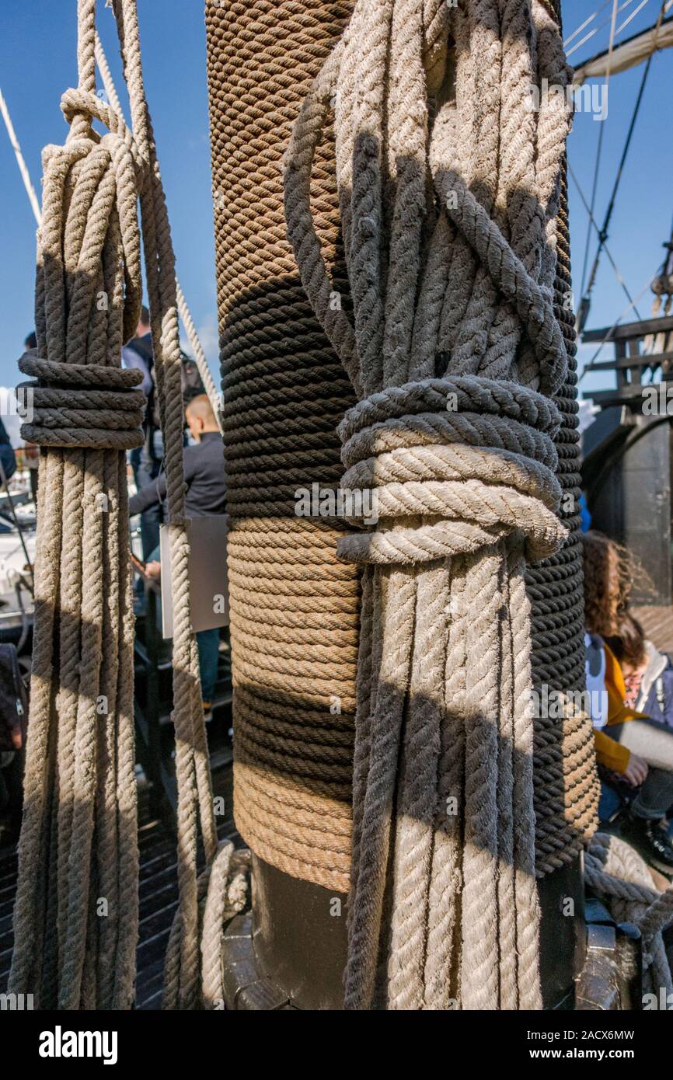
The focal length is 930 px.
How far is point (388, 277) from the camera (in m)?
1.652
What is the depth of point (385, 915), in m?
1.618
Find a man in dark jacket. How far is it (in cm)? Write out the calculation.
Pixel: (197, 504)
Edges: (193, 398), (207, 719)
Span in pixels = √((207 - 193)² + (719 - 398)²) = 321 px
Physical span ≈ 137.6 cm
Depth = focal length × physical span / span in pixels = 930 × 137.6 / 321 = 398.7 cm
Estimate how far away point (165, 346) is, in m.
2.173
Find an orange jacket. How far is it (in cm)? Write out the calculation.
Pixel: (614, 716)
Edges: (608, 645), (614, 771)
Span in pixels = √((614 - 608)² + (771 - 645)²) = 126 px
Physical span ≈ 45.5 cm
Depth = focal length × physical span / span in pixels = 930 × 45.5 / 126 = 335.8 cm
